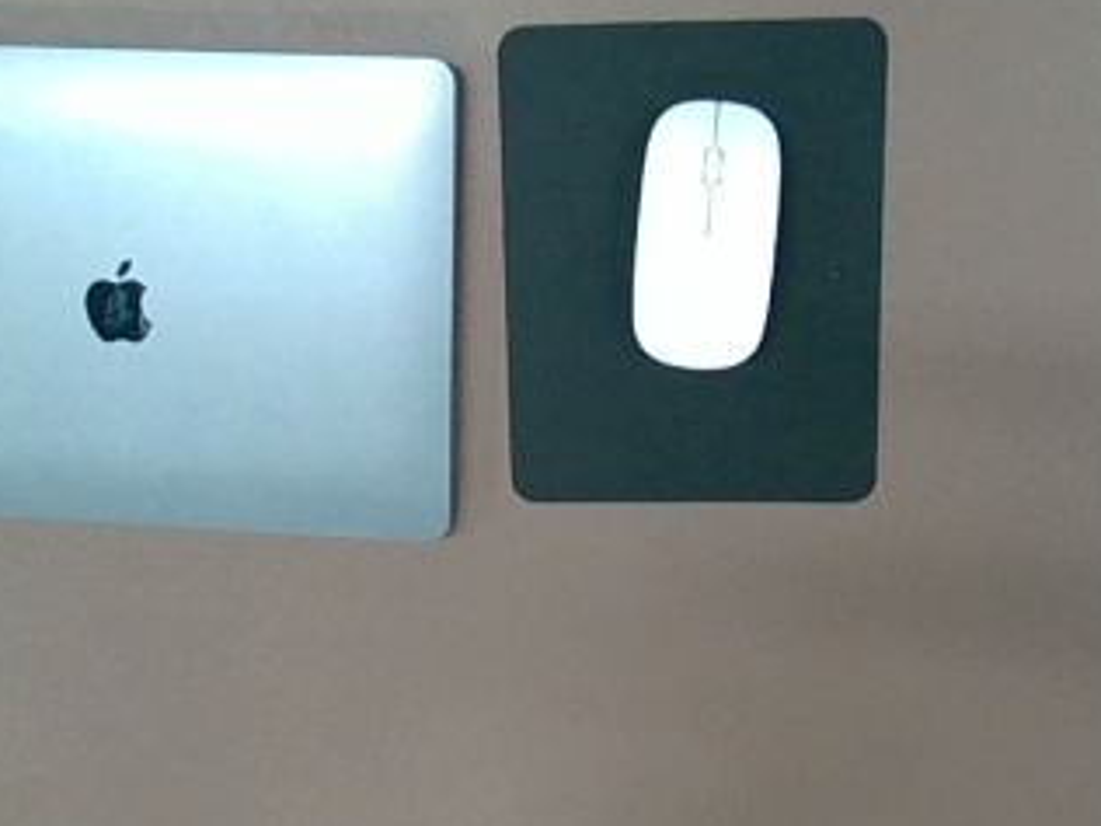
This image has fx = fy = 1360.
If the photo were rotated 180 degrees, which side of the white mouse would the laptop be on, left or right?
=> Right
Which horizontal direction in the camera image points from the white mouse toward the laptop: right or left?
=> Left
